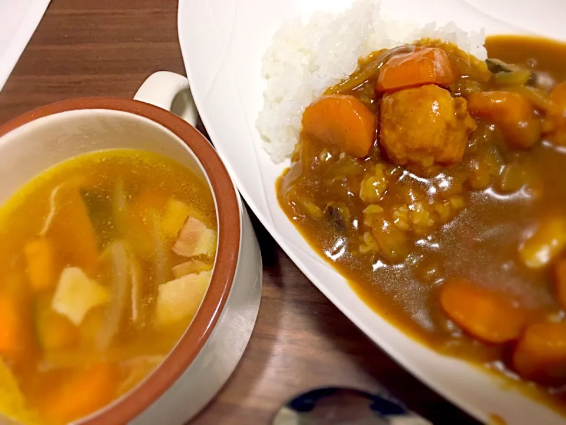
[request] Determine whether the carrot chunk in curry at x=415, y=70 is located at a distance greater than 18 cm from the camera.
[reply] Yes.
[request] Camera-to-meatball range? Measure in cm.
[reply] 27.3 cm.
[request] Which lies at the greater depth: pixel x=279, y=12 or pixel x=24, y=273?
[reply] That's pixel x=279, y=12.
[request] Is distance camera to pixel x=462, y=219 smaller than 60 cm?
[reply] Yes.
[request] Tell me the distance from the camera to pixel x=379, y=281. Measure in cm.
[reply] About 28.0 cm from the camera.
